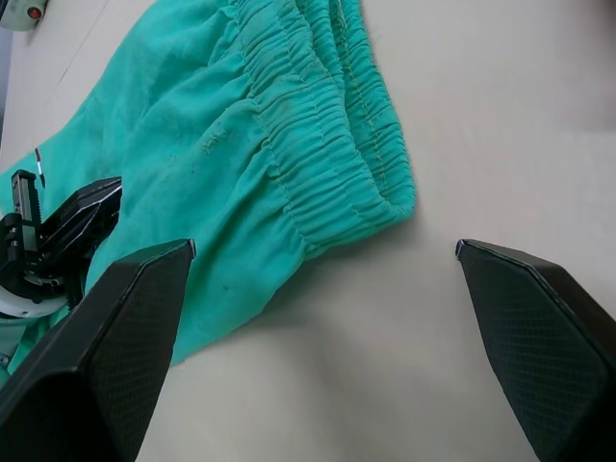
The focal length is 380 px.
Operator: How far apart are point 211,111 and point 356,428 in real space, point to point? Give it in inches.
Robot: 4.5 inches
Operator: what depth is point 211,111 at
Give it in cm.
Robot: 13.2 centimetres
